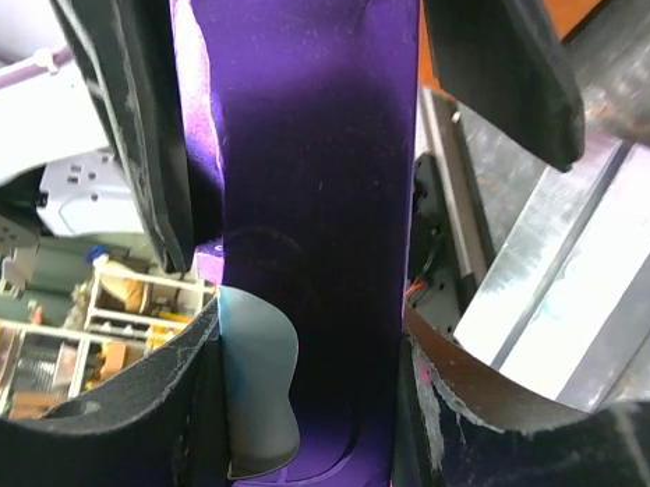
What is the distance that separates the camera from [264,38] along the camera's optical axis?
85mm

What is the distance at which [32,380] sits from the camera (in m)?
4.077

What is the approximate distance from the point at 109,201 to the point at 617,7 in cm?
39.9

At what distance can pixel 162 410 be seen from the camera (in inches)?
2.89

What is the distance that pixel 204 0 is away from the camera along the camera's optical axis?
8.3cm

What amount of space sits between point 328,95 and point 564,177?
29.6cm

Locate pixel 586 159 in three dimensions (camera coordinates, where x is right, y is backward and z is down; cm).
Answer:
(15.9, -33.0, -5.1)

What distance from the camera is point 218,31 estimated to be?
8.4cm

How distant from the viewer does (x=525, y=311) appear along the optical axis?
1.144 feet

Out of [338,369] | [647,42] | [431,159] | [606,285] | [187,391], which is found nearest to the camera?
[187,391]

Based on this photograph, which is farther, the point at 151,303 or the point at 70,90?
the point at 151,303

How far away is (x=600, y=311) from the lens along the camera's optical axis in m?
0.298

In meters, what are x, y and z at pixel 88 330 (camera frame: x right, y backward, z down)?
(-1.848, -4.244, 0.675)

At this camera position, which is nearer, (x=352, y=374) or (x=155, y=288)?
(x=352, y=374)

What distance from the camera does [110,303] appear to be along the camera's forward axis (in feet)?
14.466

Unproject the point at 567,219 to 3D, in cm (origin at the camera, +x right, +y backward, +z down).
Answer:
(14.7, -33.2, -1.5)

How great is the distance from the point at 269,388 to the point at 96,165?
0.368 m

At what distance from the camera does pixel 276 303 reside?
103 millimetres

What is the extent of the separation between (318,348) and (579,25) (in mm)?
404

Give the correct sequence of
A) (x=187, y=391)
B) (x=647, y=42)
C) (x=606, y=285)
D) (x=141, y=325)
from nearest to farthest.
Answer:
1. (x=187, y=391)
2. (x=606, y=285)
3. (x=647, y=42)
4. (x=141, y=325)

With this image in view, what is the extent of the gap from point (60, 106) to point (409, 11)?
0.940ft

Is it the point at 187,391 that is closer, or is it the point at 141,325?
the point at 187,391

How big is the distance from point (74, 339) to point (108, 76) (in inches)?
181.50
